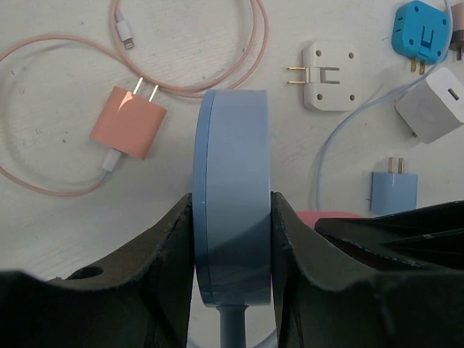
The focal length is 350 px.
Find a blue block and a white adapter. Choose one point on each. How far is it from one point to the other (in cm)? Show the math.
Blue block: pixel (420, 34), depth ≈ 35.7 cm
White adapter: pixel (439, 104), depth ≈ 31.1 cm
Difference across the image ≈ 7.8 cm
Depth difference = 35.7 − 31.1 = 4.6 cm
Distance = √(difference across the image² + depth difference²) = √(7.8² + 4.6²) = 9.1 cm
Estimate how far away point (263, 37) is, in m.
0.312
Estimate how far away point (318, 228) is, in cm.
17.6
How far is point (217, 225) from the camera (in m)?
0.117
